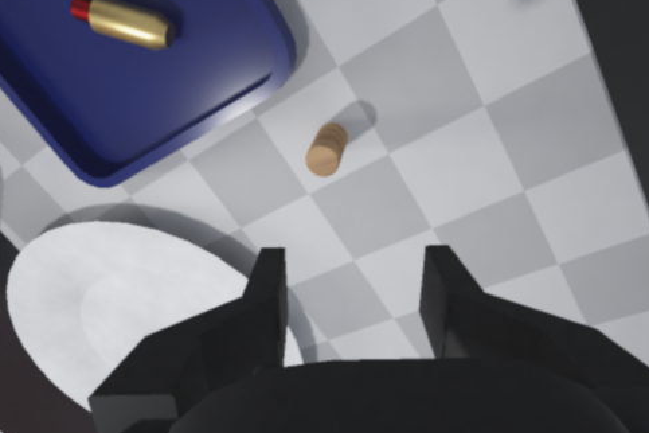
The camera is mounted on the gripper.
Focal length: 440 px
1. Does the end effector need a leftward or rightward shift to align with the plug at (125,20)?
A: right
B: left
B
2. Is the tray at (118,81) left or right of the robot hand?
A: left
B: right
A
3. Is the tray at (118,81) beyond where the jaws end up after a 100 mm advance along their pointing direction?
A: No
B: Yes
B
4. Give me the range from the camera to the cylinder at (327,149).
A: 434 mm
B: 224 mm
B
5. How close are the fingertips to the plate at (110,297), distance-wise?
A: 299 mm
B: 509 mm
A
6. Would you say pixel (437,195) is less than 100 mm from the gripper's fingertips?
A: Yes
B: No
B
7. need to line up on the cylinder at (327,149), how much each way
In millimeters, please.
left 5 mm / up 5 mm
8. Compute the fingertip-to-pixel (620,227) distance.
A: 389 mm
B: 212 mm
B
